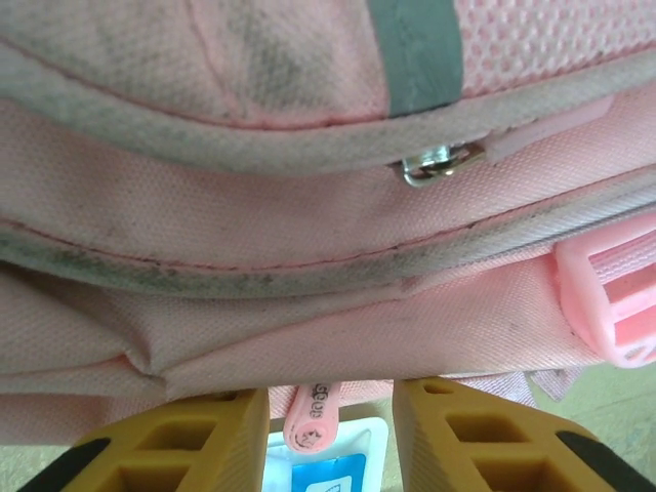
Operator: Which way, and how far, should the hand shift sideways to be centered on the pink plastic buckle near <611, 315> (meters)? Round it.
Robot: 0.06 meters to the right
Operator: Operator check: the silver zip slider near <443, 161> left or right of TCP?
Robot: Right
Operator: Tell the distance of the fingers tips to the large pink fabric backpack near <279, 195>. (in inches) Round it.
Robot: About 2 inches
